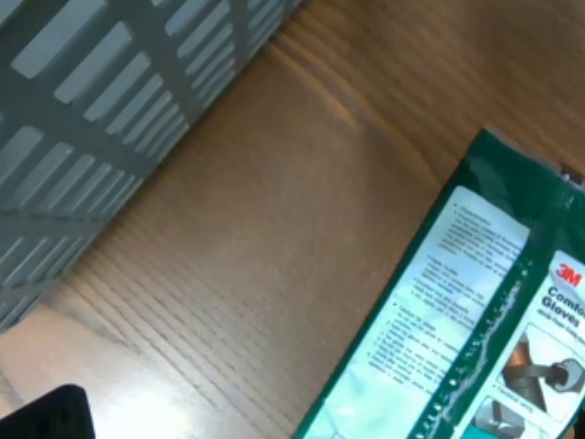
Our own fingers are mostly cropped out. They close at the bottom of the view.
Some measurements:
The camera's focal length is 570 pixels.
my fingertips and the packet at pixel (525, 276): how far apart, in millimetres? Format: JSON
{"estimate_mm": 263}
